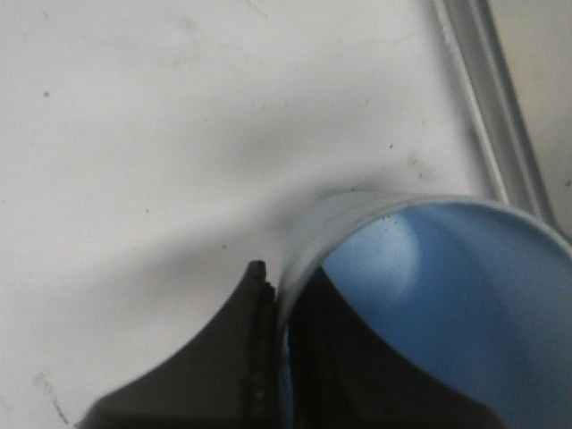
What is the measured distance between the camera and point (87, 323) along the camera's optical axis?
0.189 meters

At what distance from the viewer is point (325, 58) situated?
0.618ft

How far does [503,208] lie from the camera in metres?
0.155

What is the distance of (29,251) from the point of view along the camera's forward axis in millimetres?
185

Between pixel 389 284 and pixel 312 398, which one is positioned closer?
pixel 312 398

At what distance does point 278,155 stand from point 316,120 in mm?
23

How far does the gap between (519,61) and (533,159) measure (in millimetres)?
36

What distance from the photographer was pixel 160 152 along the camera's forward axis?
0.187 m

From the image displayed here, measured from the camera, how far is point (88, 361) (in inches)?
7.49

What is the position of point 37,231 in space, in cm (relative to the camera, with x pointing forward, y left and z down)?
(18.5, 10.4, 1.6)

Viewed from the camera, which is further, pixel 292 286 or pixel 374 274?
pixel 374 274

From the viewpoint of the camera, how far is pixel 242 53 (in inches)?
7.33

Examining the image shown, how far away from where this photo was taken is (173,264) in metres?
0.190

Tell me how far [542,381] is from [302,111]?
129 millimetres

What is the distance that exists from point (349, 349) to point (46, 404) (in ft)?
0.566

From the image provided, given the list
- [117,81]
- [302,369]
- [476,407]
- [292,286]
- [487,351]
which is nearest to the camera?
[476,407]

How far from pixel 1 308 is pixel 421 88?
20.3 centimetres

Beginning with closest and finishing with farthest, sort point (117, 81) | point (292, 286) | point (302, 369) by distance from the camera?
point (302, 369) → point (292, 286) → point (117, 81)

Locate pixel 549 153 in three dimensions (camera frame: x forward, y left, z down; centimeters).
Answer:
(16.1, -9.6, -1.5)

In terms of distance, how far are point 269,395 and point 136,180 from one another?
14.2 centimetres

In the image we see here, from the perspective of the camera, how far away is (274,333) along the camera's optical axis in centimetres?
9.0

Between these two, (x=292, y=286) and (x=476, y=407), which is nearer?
(x=476, y=407)

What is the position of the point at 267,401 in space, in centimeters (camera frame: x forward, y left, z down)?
(6.2, 0.3, 2.9)
